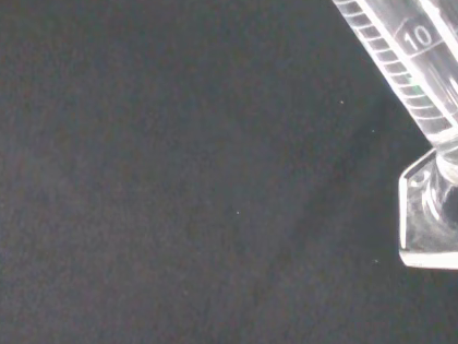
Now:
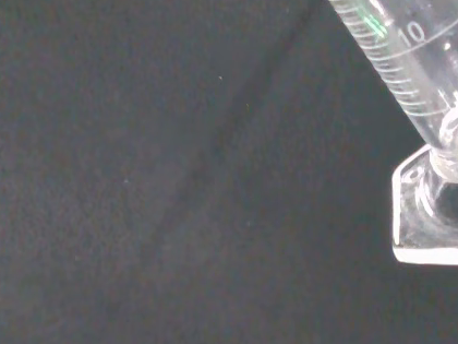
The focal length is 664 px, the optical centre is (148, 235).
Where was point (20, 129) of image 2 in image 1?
[130, 159]
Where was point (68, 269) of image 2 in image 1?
[176, 303]
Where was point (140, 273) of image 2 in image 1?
[252, 311]
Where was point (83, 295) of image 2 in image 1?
[192, 332]
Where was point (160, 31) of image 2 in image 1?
[276, 56]
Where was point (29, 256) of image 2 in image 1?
[137, 288]
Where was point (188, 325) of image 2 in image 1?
out of view
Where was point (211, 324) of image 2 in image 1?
out of view
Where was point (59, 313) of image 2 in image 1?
out of view
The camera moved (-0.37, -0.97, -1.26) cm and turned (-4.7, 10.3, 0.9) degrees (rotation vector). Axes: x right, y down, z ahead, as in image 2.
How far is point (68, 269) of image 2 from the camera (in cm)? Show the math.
Same point in image 1: (176, 303)
Lens distortion: small
With the camera's turn undone = (176, 303) rotated by (4.7, -10.3, -0.9) degrees = (57, 249)
Disparity in y = 249 - 269 = -20 px
Pixels from centre = 249 - 235 = 14 px
Depth = (focal length * move down - pixels from centre * move ahead) / disparity = (664 * (-0.97) - 14 * (-1.26)) / (-20) = (-644.08 - (-17.64)) / (-20) = -626.44 / (-20) = 31.3 cm
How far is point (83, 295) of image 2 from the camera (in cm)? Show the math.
Same point in image 1: (192, 332)
Lens distortion: small
With the camera's turn undone = (192, 332) rotated by (4.7, -10.3, -0.9) degrees = (73, 277)
Disparity in y = 277 - 295 = -18 px
Pixels from centre = 277 - 235 = 42 px
Depth = (focal length * move down - pixels from centre * move ahead) / disparity = (664 * (-0.97) - 42 * (-1.26)) / (-18) = (-644.08 - (-52.92)) / (-18) = -591.16 / (-18) = 32.8 cm
